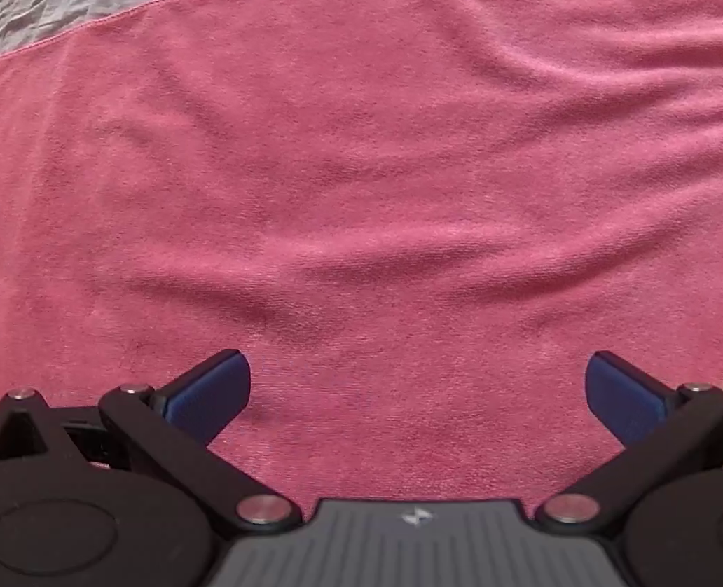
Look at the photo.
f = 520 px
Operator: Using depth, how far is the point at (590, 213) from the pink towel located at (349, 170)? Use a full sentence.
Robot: Going straight from the point at (590, 213) to the pink towel located at (349, 170) covers 11.7cm.
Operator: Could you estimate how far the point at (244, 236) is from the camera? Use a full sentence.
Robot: The point at (244, 236) is at a depth of 25.1cm.
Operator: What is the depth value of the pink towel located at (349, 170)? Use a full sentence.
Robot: The camera is separated from the pink towel located at (349, 170) by 24.7cm.
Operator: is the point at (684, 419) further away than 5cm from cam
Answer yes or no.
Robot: Yes
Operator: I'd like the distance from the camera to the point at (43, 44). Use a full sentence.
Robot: The point at (43, 44) is at a depth of 29.8cm.
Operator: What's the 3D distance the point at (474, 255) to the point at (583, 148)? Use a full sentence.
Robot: distance from the point at (474, 255) to the point at (583, 148) is roughly 7.7cm
